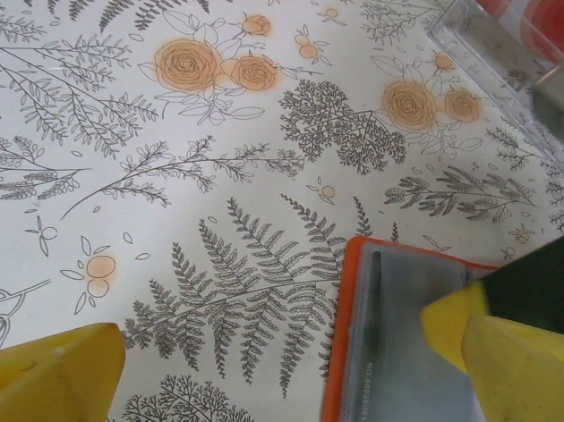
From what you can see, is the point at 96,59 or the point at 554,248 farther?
the point at 96,59

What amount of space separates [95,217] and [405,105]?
0.203m

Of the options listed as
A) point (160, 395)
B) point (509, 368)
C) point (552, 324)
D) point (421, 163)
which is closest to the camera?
point (509, 368)

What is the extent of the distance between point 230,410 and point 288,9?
251 mm

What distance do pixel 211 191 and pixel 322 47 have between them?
0.130 m

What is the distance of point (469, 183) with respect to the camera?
0.733ft

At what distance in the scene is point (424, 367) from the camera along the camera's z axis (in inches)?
6.83

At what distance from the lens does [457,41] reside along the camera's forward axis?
25.8 cm

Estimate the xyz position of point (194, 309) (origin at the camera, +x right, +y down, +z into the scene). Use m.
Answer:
(-0.043, 0.048, 0.171)

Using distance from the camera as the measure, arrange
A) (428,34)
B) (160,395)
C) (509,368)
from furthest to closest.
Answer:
1. (428,34)
2. (160,395)
3. (509,368)

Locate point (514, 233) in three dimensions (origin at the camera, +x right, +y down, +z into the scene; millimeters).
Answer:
(147, 14, 217)

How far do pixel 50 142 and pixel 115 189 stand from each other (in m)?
0.044

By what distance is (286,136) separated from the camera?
21.1cm

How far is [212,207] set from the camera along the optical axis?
18.9 cm

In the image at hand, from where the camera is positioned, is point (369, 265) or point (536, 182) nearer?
point (369, 265)

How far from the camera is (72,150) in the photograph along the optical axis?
18.5 cm

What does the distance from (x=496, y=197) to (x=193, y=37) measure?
0.725 feet

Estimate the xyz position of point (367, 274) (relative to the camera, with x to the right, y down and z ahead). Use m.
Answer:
(0.046, 0.034, 0.188)

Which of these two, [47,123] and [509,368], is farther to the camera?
[47,123]

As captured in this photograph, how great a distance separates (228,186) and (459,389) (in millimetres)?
159

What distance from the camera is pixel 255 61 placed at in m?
0.224

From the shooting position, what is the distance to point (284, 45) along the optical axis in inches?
9.17

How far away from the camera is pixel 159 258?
0.575 ft
